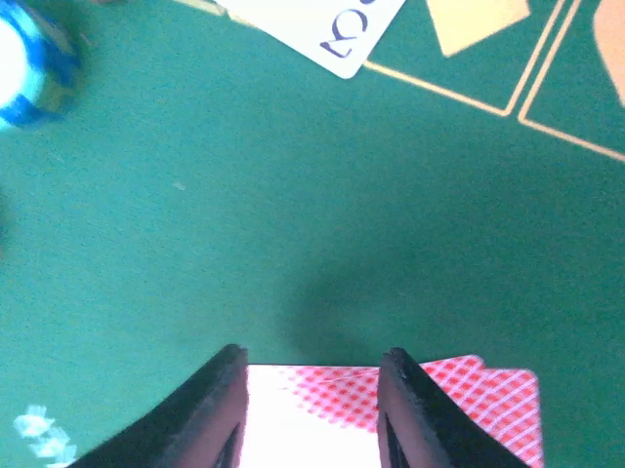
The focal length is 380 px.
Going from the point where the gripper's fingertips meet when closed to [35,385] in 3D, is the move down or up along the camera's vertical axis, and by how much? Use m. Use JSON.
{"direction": "down", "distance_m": 0.019}

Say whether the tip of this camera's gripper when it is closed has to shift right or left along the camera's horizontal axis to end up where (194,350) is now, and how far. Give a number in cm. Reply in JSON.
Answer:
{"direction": "left", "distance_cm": 3.8}

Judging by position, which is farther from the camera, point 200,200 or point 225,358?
point 200,200

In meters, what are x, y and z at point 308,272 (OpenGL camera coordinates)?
(-0.001, -0.011, -0.111)

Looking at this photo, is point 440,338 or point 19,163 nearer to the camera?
point 440,338

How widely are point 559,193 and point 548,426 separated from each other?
60mm

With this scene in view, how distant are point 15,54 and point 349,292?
0.405 feet

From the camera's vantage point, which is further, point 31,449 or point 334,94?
point 31,449

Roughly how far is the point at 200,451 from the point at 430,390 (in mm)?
41

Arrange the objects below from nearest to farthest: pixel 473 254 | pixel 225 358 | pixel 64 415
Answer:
pixel 225 358 → pixel 473 254 → pixel 64 415

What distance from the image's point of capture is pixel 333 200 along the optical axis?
0.11 metres

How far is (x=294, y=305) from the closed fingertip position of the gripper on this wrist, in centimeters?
2.2

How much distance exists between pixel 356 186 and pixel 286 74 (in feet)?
0.13

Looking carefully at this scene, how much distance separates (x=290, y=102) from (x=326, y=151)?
1.9 cm

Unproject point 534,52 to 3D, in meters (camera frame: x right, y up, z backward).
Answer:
(0.058, 0.048, -0.099)

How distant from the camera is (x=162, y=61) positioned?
12.3 cm

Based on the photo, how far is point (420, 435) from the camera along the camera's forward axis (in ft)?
0.20

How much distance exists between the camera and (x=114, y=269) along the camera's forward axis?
0.411 ft

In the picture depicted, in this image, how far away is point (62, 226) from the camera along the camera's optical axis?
130 mm

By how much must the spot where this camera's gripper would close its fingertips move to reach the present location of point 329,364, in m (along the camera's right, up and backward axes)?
(0.004, -0.004, -0.014)

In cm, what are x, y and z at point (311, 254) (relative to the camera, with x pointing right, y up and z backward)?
(-0.1, -0.6, -11.1)

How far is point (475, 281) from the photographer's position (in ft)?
0.33

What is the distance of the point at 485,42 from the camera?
102 mm

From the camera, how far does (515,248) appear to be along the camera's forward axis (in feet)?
0.33

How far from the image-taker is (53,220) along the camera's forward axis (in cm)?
13.1

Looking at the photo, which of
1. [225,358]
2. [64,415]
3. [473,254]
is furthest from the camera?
[64,415]

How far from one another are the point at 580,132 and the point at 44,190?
166 millimetres
